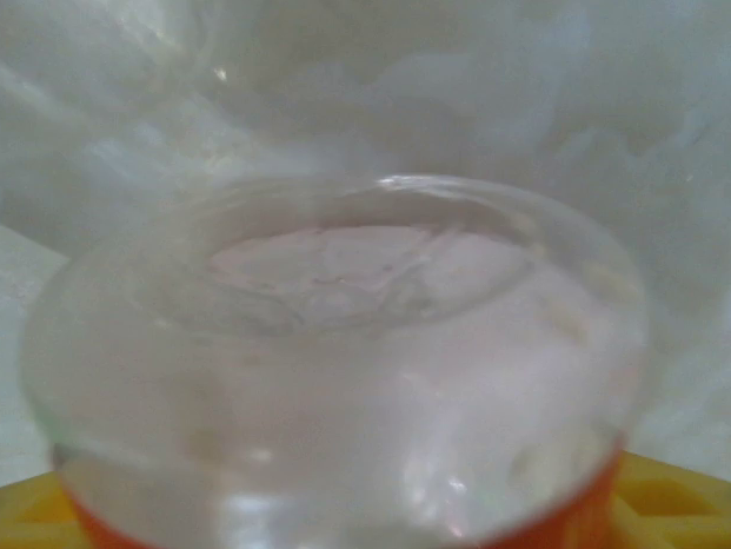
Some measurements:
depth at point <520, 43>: 2.8 in
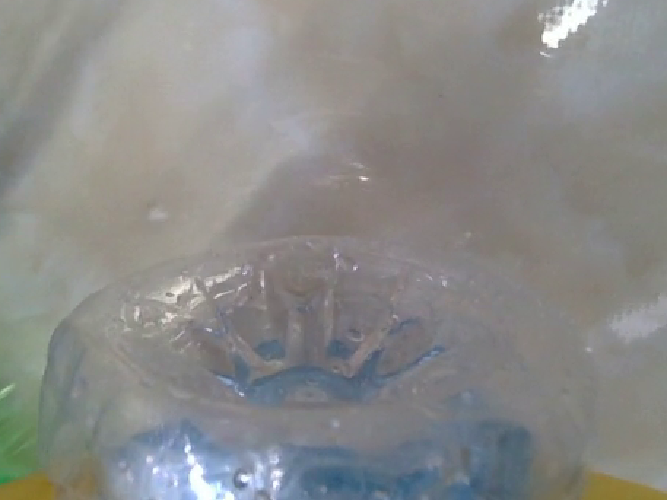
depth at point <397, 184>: 4.3 in
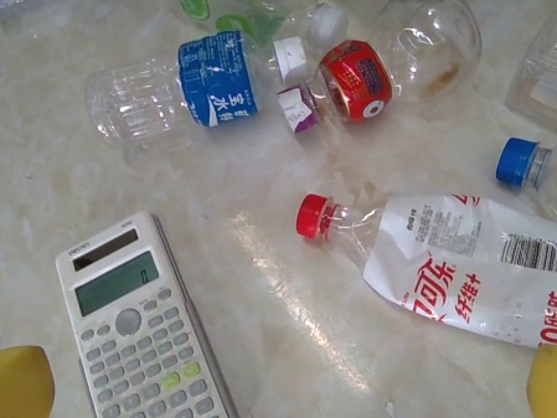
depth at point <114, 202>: 15.0 in
